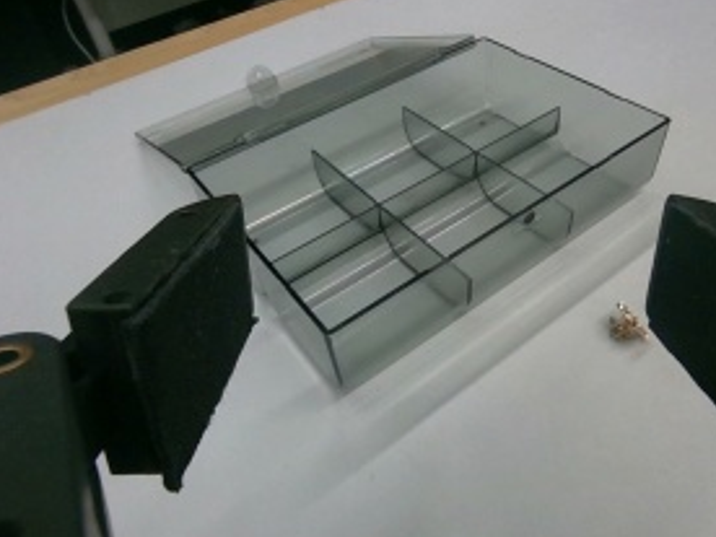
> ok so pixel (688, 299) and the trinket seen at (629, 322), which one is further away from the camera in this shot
The trinket seen at (629, 322) is the farther one.
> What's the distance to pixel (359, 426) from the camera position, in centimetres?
Depth: 20.7cm.
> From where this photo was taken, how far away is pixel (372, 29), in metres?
Maybe 0.443m.
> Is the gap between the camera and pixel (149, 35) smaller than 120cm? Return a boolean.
False
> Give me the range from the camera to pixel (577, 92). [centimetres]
Around 27.3cm.
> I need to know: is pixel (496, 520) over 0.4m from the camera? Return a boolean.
False
